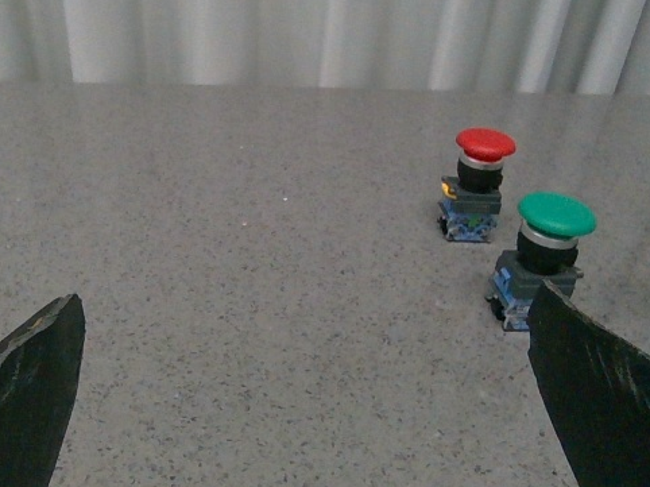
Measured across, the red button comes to four centimetres.
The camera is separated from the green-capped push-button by twenty-eight centimetres.
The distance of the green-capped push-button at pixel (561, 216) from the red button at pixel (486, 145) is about nine centimetres.
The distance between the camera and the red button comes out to thirty-five centimetres.
